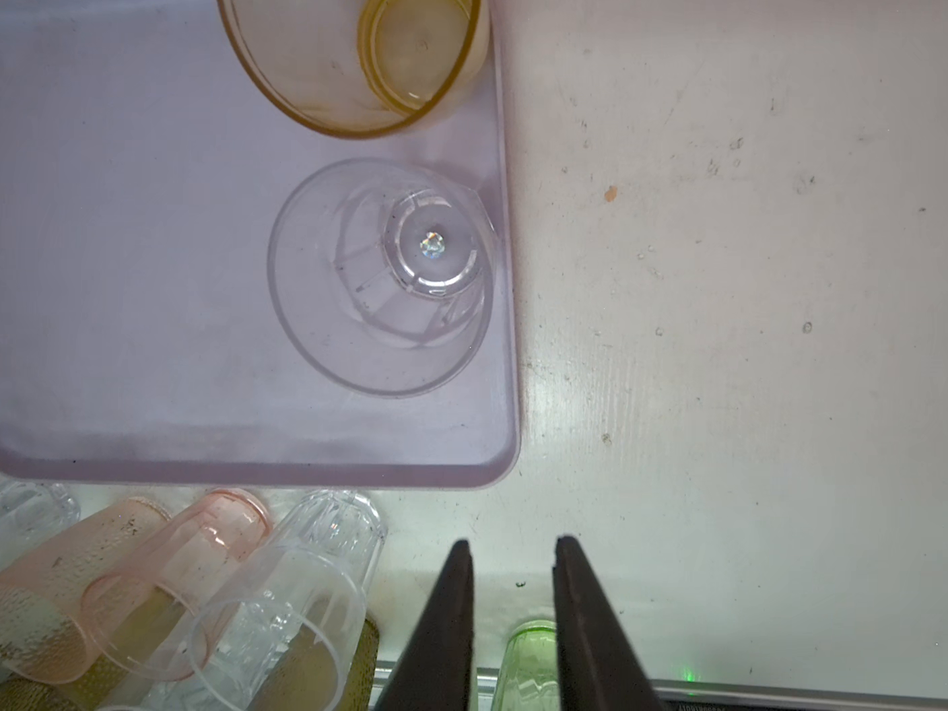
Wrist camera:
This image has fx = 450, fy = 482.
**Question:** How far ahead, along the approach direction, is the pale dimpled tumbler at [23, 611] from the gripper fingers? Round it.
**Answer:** around 11 cm

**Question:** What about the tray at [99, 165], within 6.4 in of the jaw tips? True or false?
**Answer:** false

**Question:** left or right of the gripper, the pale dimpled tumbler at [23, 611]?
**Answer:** left

